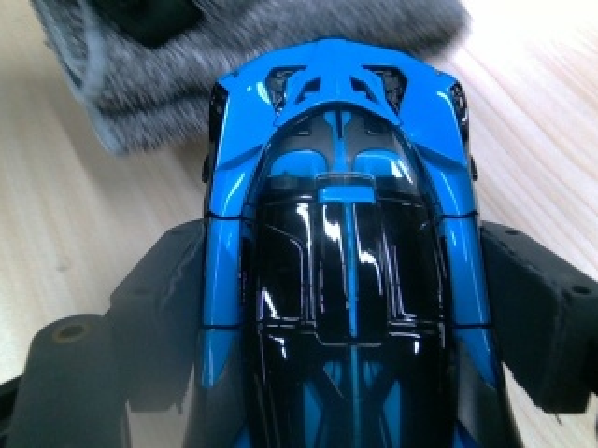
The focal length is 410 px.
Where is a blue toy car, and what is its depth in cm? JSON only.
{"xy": [348, 361], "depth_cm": 7.2}
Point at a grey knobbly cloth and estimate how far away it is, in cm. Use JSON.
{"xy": [141, 86], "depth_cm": 13.9}
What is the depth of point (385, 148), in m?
0.086
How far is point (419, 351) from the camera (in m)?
0.074
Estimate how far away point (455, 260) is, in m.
0.081
